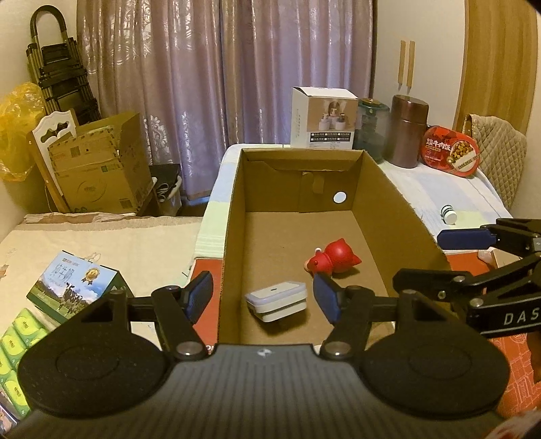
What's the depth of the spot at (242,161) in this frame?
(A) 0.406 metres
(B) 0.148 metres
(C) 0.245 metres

A

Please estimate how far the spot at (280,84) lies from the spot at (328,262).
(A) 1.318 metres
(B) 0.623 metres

A

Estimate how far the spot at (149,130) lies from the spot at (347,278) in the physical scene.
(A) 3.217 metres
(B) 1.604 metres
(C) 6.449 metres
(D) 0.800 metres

B

